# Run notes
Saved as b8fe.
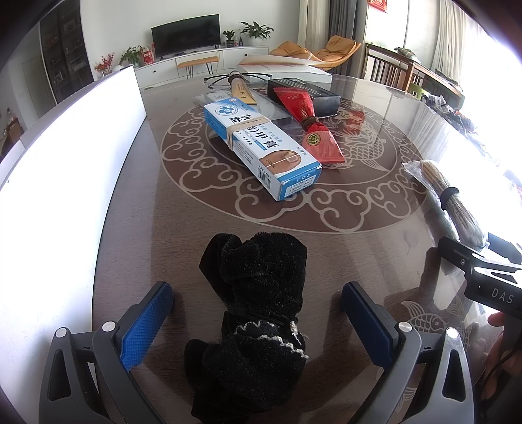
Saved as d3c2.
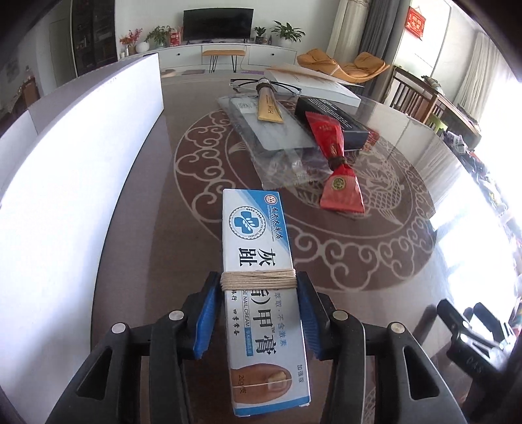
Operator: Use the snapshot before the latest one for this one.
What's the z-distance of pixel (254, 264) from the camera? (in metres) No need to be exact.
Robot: Approximately 0.09 m
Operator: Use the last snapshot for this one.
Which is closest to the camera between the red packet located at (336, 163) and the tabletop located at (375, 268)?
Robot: The tabletop
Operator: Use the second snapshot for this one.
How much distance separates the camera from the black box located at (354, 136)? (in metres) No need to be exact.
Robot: Approximately 0.22 m
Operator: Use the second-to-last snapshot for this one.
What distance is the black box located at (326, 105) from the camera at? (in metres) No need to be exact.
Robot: Approximately 0.22 m
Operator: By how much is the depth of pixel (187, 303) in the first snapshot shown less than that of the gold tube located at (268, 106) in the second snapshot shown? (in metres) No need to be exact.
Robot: 0.13 m
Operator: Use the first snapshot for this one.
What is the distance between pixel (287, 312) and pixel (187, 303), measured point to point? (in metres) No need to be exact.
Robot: Approximately 0.06 m
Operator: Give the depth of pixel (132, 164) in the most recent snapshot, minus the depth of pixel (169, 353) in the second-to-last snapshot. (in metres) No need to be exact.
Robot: 0.09 m
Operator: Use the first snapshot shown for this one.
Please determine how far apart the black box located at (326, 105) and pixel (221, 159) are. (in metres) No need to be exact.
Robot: Approximately 0.17 m
